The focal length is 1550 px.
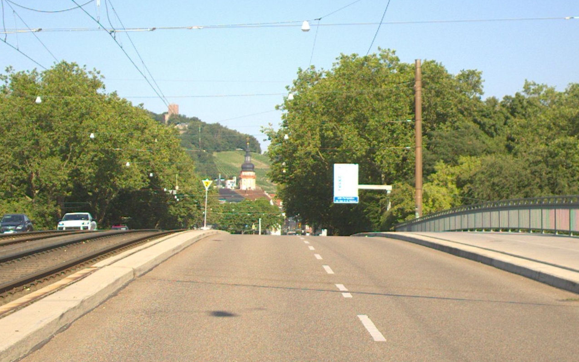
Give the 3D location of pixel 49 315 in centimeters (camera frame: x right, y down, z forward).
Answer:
(-243, 135, 1563)

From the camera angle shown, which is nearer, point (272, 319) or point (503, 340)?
point (503, 340)

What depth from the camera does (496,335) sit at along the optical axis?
614 inches

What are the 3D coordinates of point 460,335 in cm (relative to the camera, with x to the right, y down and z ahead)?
(173, 155, 1567)

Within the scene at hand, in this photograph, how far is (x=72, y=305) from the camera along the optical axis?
16.9m

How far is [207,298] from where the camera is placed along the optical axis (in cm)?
2008

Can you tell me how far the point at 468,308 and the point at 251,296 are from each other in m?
3.28

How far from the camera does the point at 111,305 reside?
62.4 ft

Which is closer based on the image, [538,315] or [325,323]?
[325,323]

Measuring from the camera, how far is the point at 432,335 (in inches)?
614

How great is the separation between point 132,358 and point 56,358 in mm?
653

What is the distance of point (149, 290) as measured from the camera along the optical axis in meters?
21.6

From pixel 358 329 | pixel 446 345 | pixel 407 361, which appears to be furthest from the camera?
pixel 358 329

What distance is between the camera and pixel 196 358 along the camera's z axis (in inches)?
525

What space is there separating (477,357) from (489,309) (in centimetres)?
512

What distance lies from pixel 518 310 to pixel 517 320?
1533 millimetres

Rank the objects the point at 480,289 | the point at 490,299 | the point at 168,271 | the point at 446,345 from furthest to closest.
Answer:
the point at 168,271 → the point at 480,289 → the point at 490,299 → the point at 446,345

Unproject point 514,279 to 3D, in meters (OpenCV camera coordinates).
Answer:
(3.62, 1.59, 24.98)

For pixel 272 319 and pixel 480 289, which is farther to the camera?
pixel 480 289

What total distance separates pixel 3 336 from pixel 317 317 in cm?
493

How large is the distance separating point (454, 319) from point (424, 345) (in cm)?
283

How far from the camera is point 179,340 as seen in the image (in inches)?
584

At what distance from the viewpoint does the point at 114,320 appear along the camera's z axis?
55.2ft
